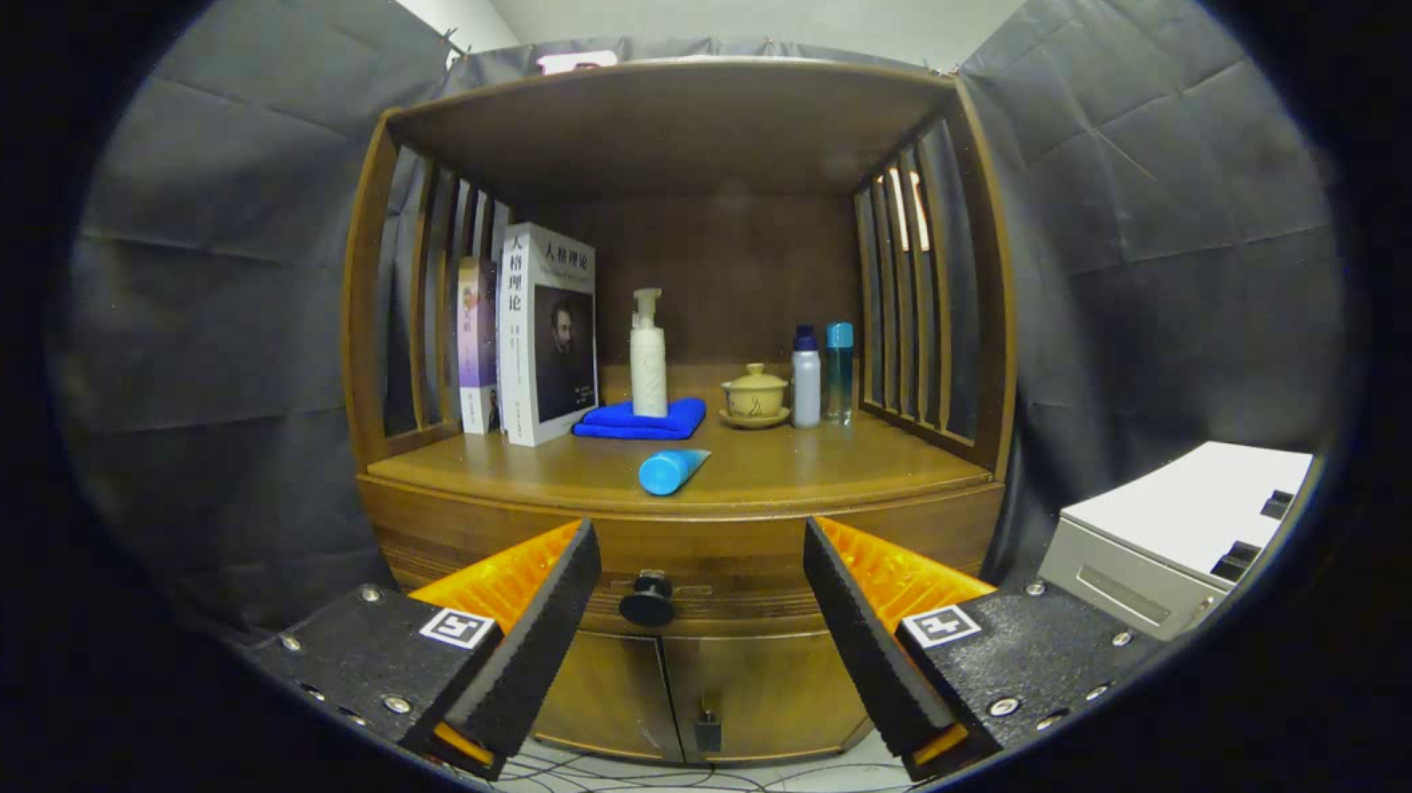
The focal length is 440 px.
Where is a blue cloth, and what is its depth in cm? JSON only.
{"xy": [608, 423], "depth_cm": 48.7}
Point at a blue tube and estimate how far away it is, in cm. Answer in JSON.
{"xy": [672, 463], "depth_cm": 29.8}
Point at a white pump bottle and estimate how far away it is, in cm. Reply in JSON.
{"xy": [643, 333], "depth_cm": 53.8}
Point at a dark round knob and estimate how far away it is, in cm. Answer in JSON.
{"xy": [643, 606], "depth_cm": 23.3}
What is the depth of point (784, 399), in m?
0.549
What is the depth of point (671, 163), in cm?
51.5
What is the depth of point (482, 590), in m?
0.089
